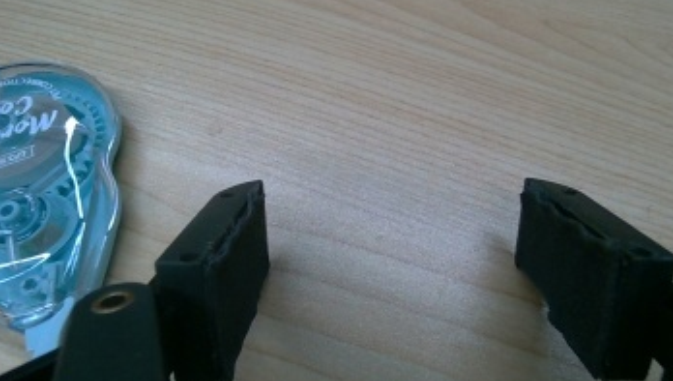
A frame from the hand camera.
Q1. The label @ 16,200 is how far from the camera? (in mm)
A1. 107

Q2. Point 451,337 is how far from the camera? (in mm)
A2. 101

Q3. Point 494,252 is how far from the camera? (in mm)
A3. 110

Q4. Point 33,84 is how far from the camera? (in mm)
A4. 122

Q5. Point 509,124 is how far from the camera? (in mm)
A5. 129

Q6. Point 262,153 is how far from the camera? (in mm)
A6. 127

